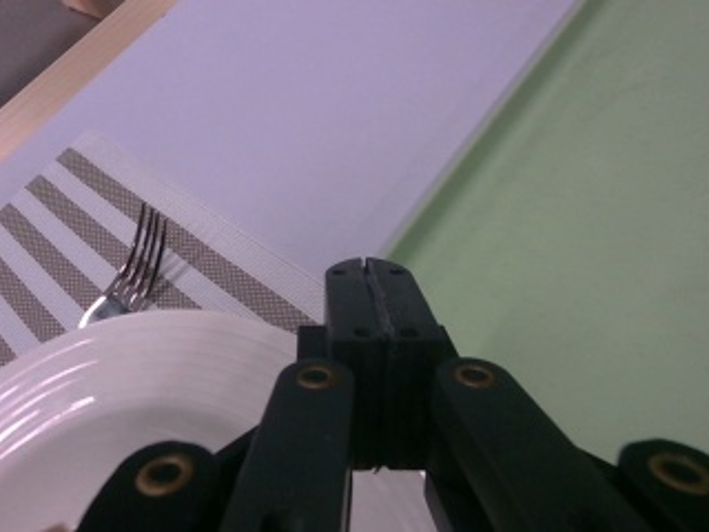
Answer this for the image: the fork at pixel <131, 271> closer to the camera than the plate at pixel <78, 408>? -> No
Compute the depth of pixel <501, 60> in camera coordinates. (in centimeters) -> 23.6 cm
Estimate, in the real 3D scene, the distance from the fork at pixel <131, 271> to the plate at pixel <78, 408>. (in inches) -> 3.0 in
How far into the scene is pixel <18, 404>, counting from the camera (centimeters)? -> 15.5 cm
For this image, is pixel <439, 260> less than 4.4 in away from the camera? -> No
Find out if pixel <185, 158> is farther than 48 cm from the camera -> No
